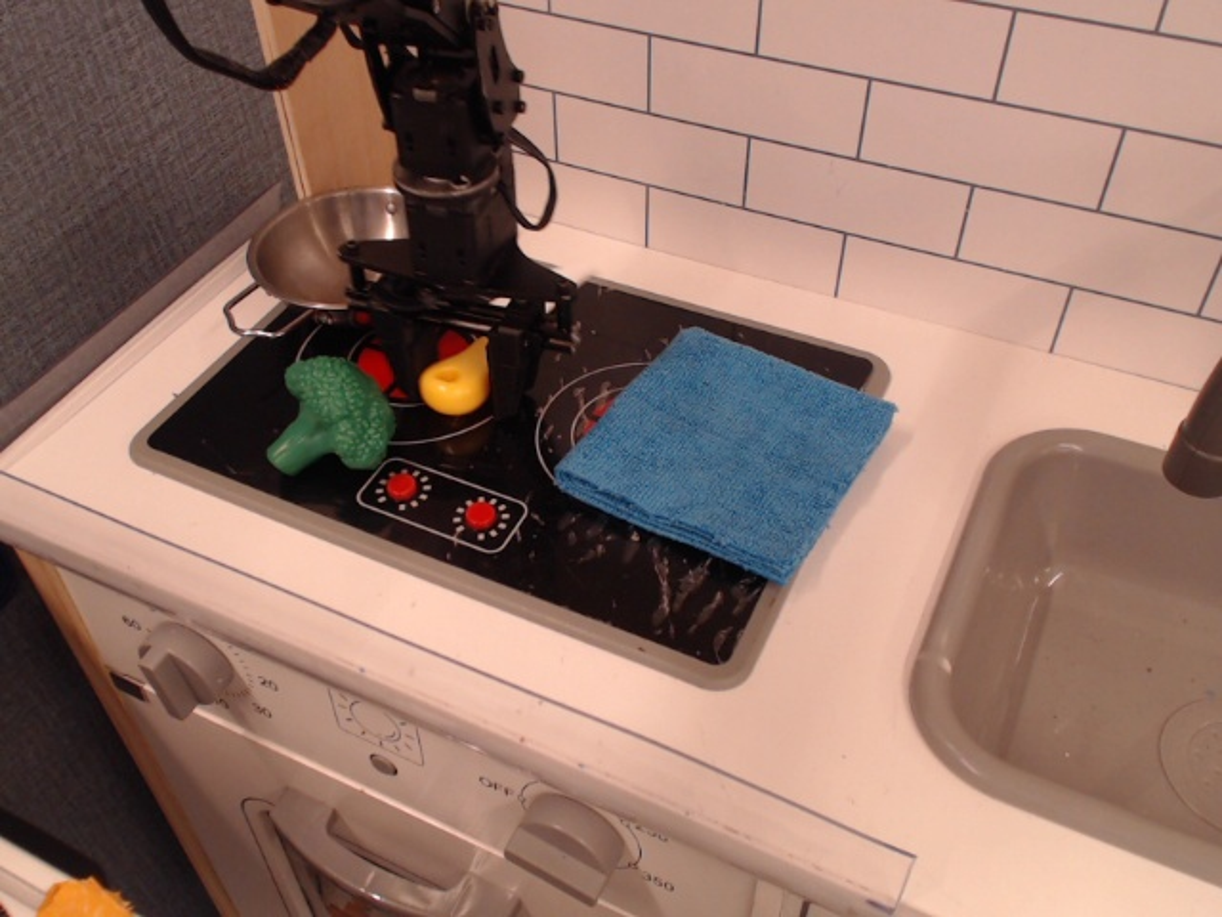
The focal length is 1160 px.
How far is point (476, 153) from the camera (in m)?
0.430
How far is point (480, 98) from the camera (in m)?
0.424
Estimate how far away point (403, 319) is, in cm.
48.1
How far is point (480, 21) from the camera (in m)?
0.388
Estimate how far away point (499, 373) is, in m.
0.480
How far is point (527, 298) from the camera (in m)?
0.472
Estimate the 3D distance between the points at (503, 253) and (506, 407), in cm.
6.5
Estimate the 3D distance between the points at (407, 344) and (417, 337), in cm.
1.0
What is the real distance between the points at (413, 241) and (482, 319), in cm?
4.4
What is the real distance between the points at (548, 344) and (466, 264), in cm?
4.8
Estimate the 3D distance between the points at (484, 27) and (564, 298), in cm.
10.7
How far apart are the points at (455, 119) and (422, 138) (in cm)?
1.6
